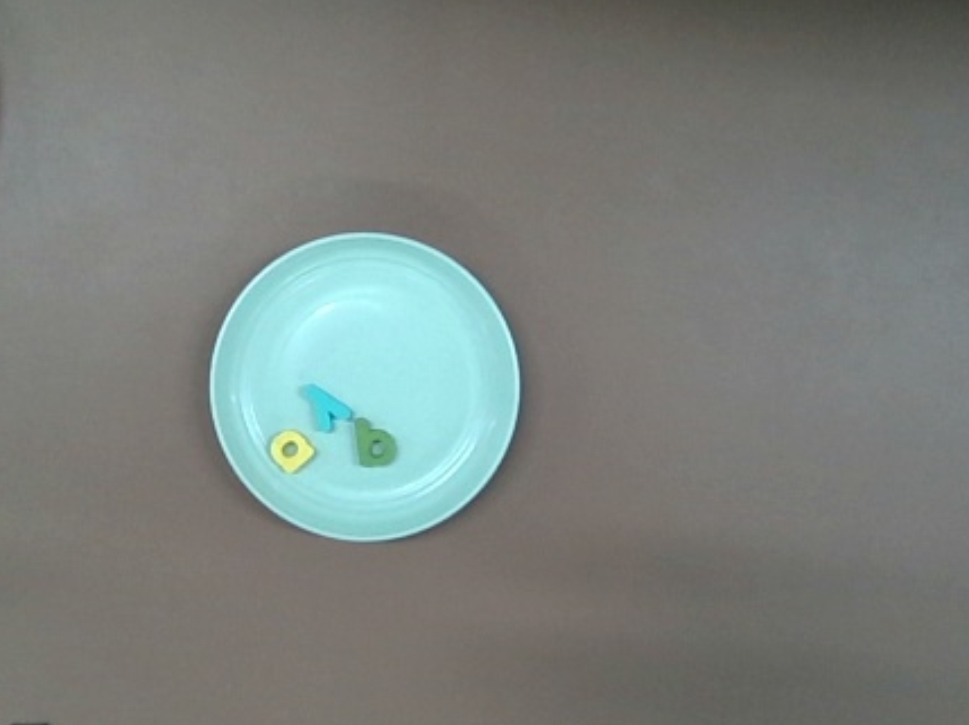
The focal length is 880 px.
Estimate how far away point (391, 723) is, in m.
0.616
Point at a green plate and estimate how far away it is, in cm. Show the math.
Position in the image: (367, 317)
Edge pixels: (211, 387), (518, 387)
Size in the image = 518 - 211 = 307 px
Real size ≈ 19.7 cm
Distance = focal length · real size / size in the image = 880 · 19.7 / 307 = 56.5 cm
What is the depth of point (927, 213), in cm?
56.4
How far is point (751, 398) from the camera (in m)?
0.581
